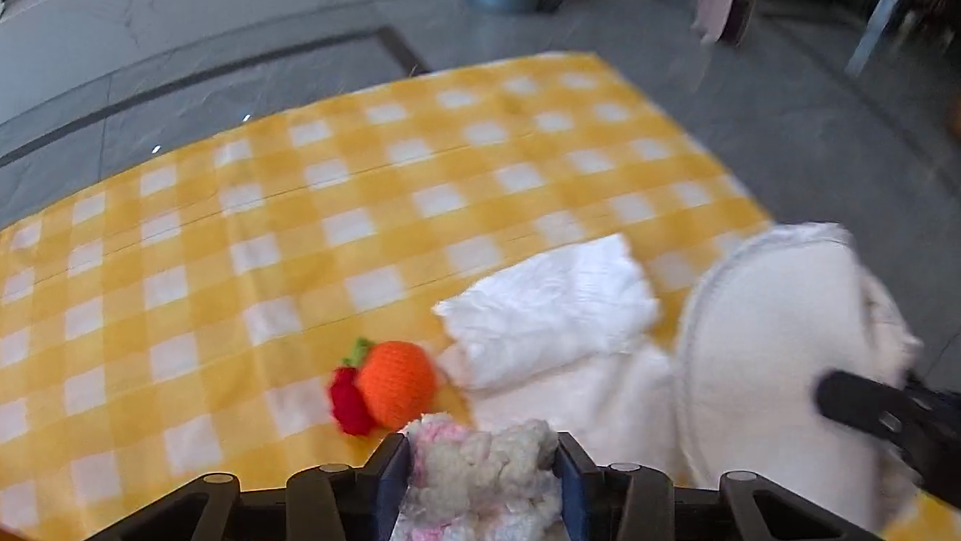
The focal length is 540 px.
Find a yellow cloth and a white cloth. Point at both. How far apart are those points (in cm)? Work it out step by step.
Yellow cloth: pixel (158, 330), depth ≈ 27.4 cm
White cloth: pixel (551, 343), depth ≈ 27.2 cm
Difference across the image ≈ 22.7 cm
Depth difference = 27.4 - 27.2 = 0.2 cm
Distance = sqrt(difference across the image^2 + depth difference^2) = sqrt(22.7^2 + 0.2^2) = 22.7 cm
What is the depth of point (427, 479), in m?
0.130
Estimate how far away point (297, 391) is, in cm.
26.6
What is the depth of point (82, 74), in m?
1.043
